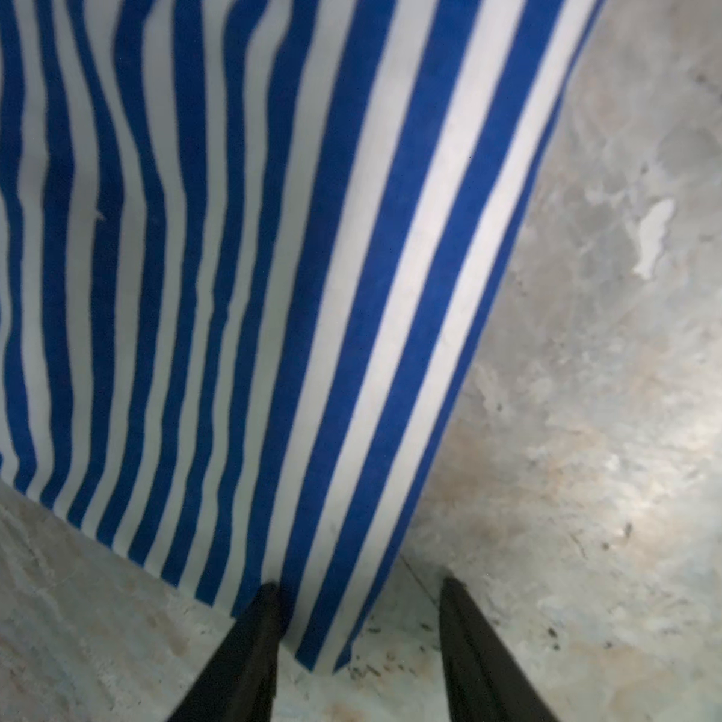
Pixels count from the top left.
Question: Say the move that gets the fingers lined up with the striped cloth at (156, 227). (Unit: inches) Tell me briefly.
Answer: Go 1.7 inches to the left and 2.9 inches up.

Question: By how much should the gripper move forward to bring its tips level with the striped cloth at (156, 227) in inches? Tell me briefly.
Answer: Around 1.1 inches to go.

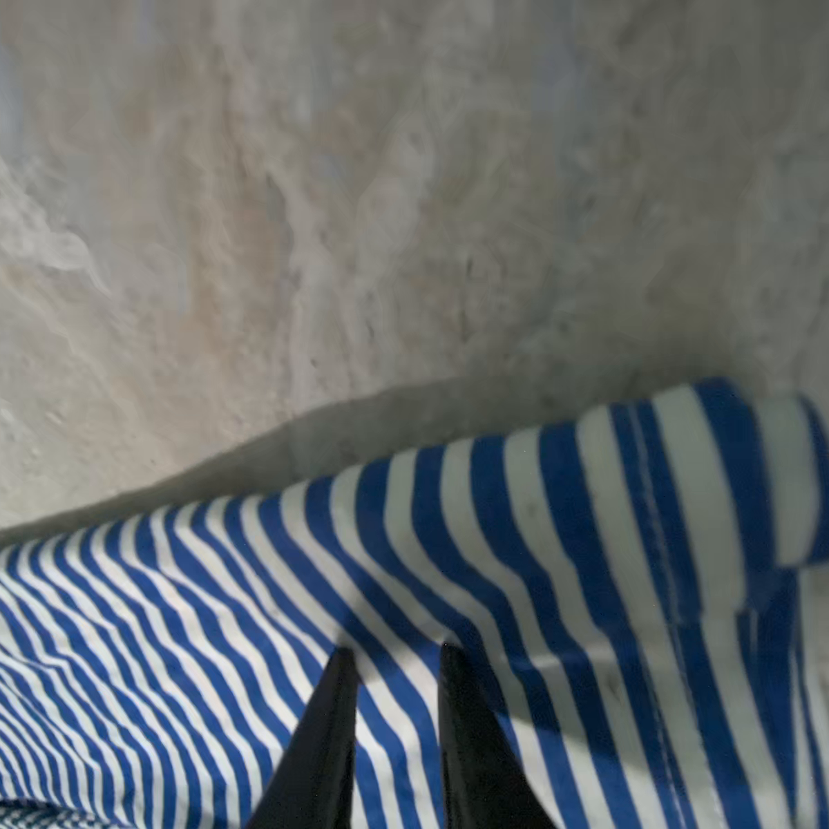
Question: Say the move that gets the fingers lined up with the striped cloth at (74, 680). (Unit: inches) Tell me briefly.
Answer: Go 3.5 inches to the left and 1.4 inches down.

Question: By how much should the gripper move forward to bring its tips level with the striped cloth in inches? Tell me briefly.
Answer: Around 1.0 inches to go.

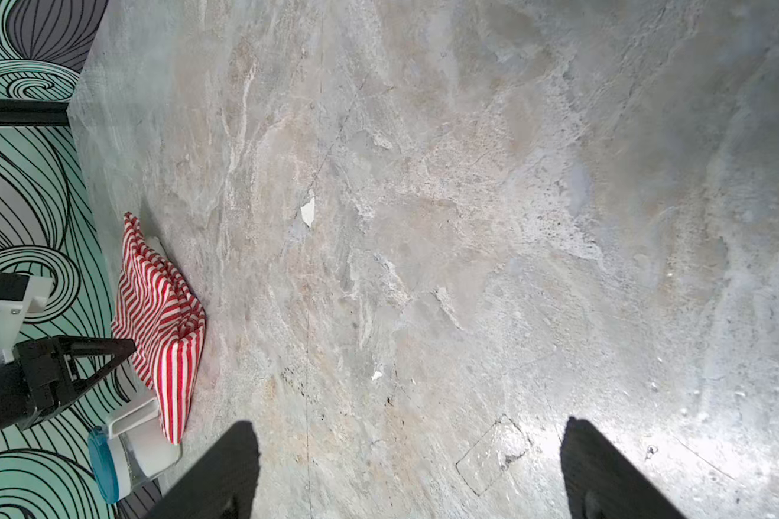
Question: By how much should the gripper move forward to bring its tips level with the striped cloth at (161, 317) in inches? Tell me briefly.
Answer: Around 10.9 inches to go.

